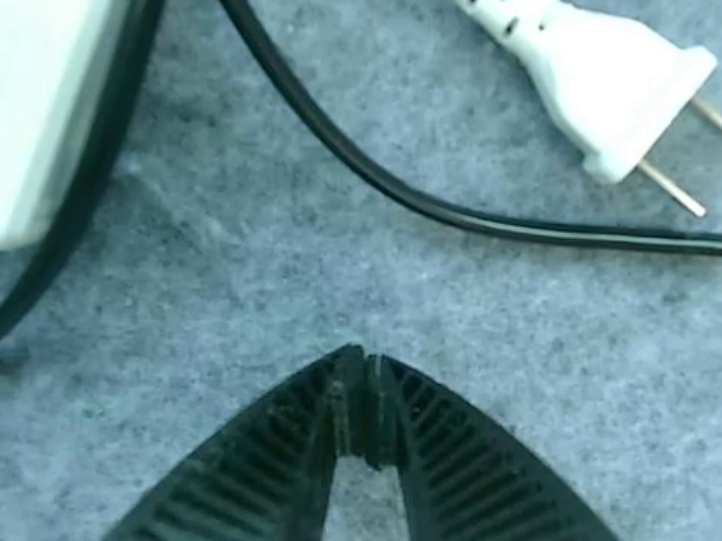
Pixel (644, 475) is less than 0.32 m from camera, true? Yes.
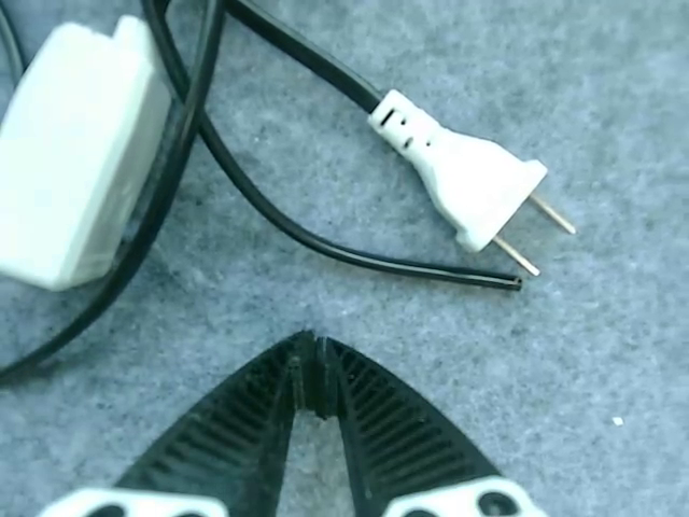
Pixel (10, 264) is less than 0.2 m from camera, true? Yes.
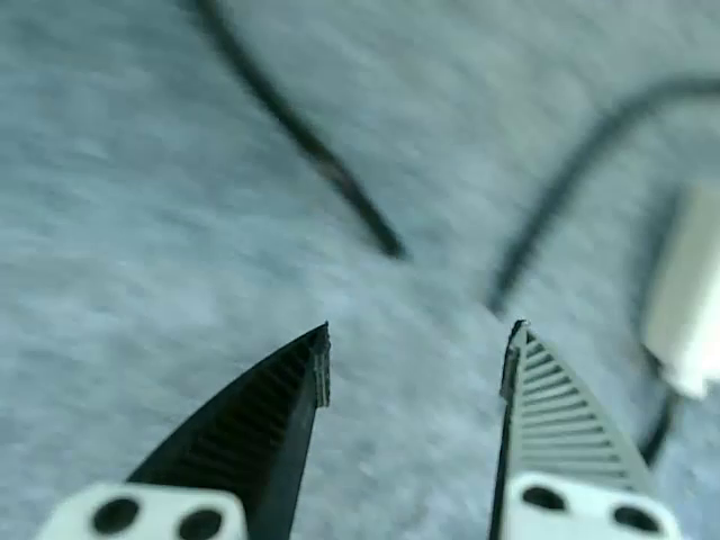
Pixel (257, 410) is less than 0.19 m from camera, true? Yes.
